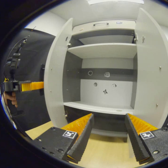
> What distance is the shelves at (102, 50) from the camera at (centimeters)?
approx. 44.4 cm
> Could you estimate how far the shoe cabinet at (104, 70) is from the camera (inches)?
approx. 23.9 in
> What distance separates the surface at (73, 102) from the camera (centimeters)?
approx. 56.7 cm
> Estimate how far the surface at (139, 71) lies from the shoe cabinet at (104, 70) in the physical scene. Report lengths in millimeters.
approx. 366 mm
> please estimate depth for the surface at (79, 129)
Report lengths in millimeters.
approx. 94 mm
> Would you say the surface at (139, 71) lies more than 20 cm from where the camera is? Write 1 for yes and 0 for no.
1
